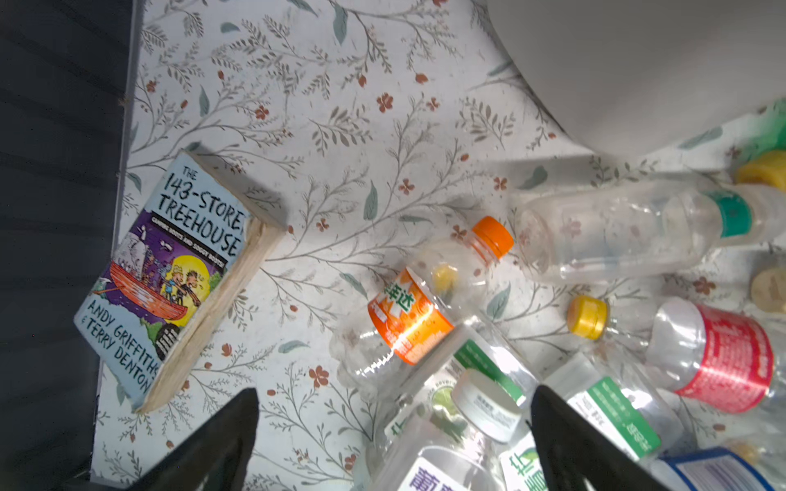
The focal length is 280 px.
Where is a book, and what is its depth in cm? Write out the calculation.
Pixel: (200, 239)
Opposite edges: (112, 371), (232, 190)
Size in pixels = sqrt((232 - 112)^2 + (371 - 190)^2) = 217 px
Physical size: about 19.6 cm
Depth = focal length * physical size / size in pixels = 280 * 19.6 / 217 = 25.3 cm
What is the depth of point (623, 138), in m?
0.184
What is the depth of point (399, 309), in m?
0.193
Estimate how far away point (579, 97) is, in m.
0.186
